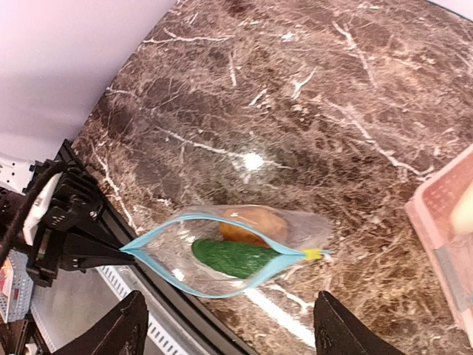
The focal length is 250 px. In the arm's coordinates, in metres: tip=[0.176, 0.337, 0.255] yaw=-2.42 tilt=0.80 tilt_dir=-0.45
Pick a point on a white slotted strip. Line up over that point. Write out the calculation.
White slotted strip: at (165, 342)
Where the gripper would land: (299, 264)
Error right in the picture ≈ -0.217 m
Error up in the picture ≈ -0.144 m
Picture right, in the arm's axes = (cos(yaw), sin(yaw)) = (cos(-2.42), sin(-2.42)) = (-0.751, -0.661)
Picture up, in the arm's axes = (-sin(yaw), cos(yaw)) = (0.661, -0.751)
Move = error right · picture right + error up · picture up = -0.217 · (-0.751, -0.661) + (-0.144) · (0.661, -0.751) = (0.068, 0.252) m
Target = tip + move = (0.176, 0.337) + (0.068, 0.252) = (0.244, 0.589) m
Distance to move = √(0.068² + 0.252²) = 0.261 m
Already lined up (within 0.02 m)? 0.261 ≥ 0.02, so no
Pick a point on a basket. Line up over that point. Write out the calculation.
Basket: at (434, 201)
Where the gripper would land: (299, 264)
Error right in the picture ≈ 0.168 m
Error up in the picture ≈ 0.058 m
Picture right, in the arm's axes = (cos(yaw), sin(yaw)) = (cos(-2.42), sin(-2.42)) = (-0.751, -0.661)
Picture up, in the arm's axes = (-sin(yaw), cos(yaw)) = (0.661, -0.751)
Move = error right · picture right + error up · picture up = 0.168 · (-0.751, -0.661) + 0.058 · (0.661, -0.751) = (-0.088, -0.155) m
Target = tip + move = (0.176, 0.337) + (-0.088, -0.155) = (0.088, 0.182) m
Distance to move = √((-0.088)² + (-0.155)²) = 0.178 m
Already lined up (within 0.02 m)? 0.178 ≥ 0.02, so no
